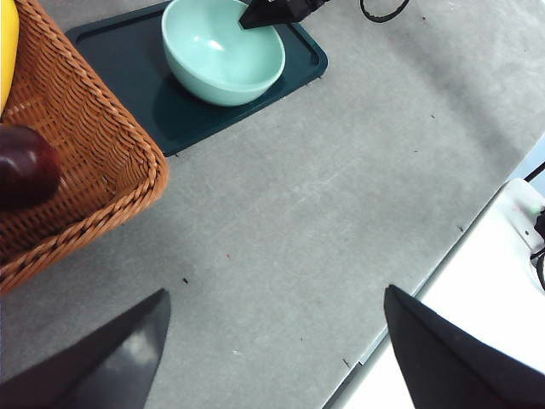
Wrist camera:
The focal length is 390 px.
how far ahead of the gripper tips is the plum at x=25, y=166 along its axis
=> approx. 145 millimeters
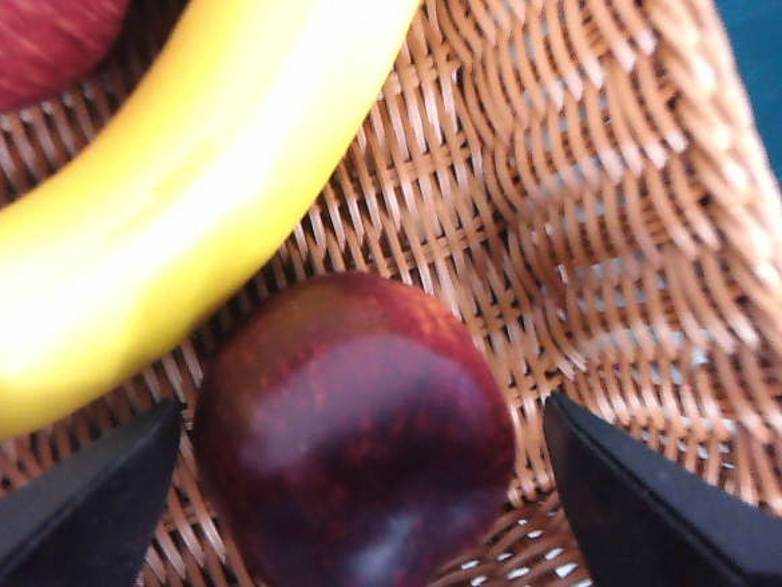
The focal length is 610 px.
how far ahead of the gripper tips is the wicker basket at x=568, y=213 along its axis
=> approx. 35 millimeters
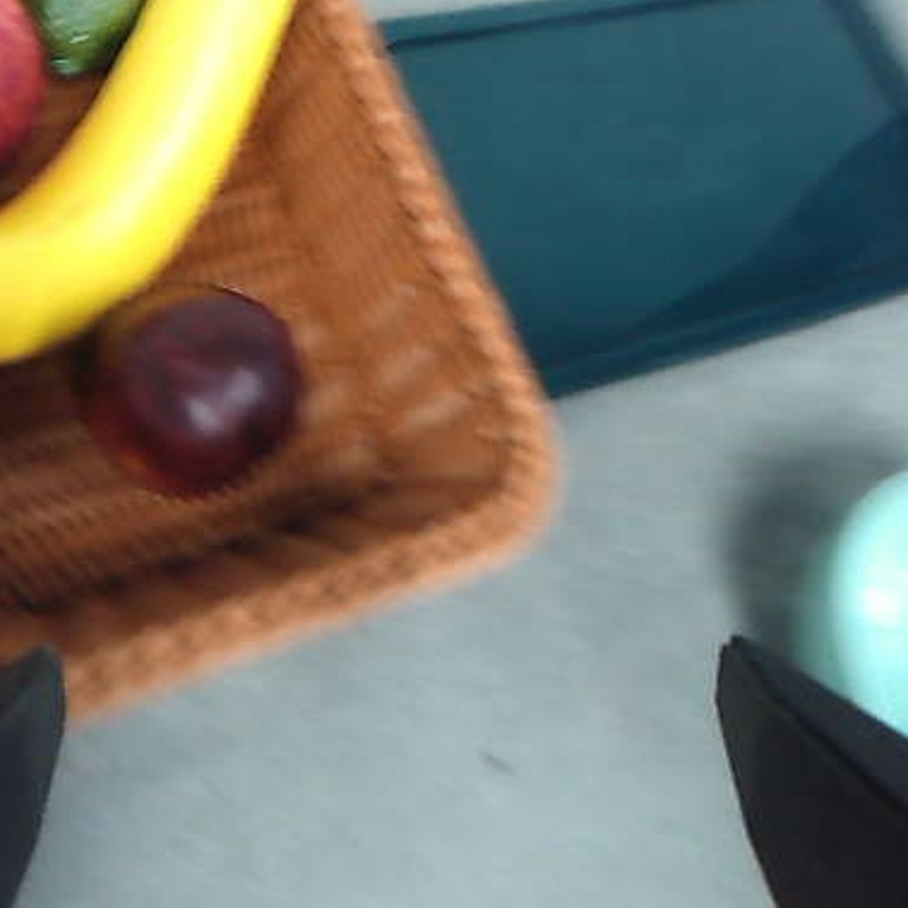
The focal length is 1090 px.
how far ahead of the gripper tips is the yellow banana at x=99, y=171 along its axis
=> approx. 217 millimeters
